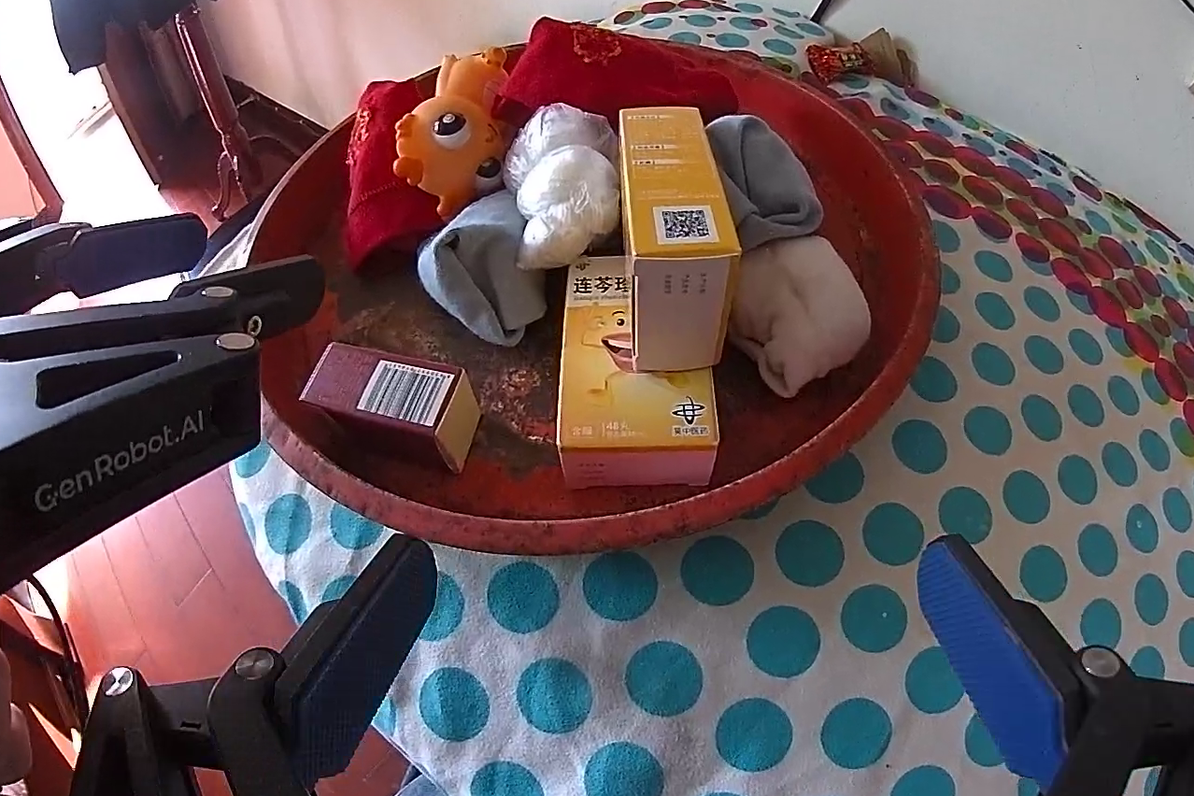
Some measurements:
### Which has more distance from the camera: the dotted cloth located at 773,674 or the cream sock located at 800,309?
The cream sock

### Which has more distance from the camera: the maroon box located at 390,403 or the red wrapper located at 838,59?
The red wrapper

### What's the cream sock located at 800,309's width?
52mm

